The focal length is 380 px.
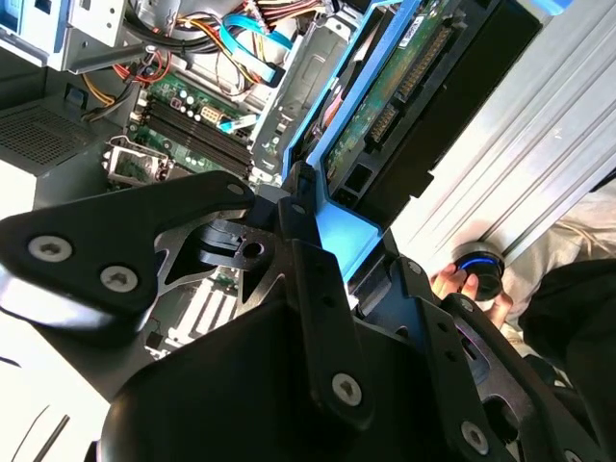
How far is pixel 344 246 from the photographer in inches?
5.38

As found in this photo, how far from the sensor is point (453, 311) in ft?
0.390

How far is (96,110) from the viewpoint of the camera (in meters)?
0.426

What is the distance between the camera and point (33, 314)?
0.063 metres

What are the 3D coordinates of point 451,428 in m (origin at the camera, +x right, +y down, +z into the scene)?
(0.026, 0.036, 0.069)

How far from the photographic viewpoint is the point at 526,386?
0.095 metres

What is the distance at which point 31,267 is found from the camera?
0.201 feet

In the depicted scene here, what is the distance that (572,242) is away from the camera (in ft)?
2.319

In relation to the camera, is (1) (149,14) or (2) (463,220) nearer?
(1) (149,14)

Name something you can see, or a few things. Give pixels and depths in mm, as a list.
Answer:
- disk (404,87): 113 mm

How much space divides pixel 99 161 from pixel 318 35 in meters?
0.286

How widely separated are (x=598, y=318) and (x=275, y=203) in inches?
31.10

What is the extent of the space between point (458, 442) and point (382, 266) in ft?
0.234

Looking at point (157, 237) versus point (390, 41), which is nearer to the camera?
point (157, 237)

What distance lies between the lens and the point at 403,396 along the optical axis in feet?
0.258

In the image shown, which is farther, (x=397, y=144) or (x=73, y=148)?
(x=73, y=148)

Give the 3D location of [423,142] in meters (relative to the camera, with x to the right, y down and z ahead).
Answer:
(0.035, -0.026, 0.115)

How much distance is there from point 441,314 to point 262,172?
0.755 ft
